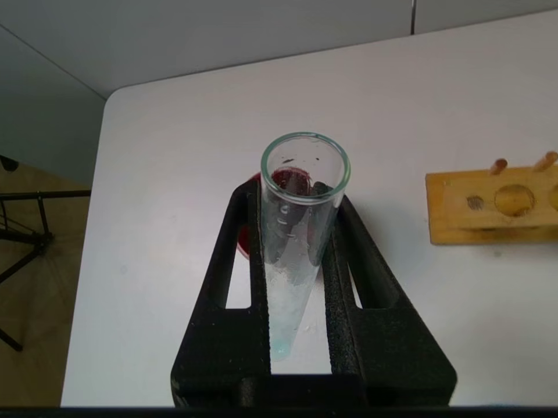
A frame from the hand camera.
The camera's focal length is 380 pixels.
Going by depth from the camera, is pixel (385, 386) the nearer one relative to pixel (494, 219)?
yes

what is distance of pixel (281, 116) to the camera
0.420 m

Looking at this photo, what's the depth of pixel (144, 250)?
0.426 m

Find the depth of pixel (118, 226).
0.444 m

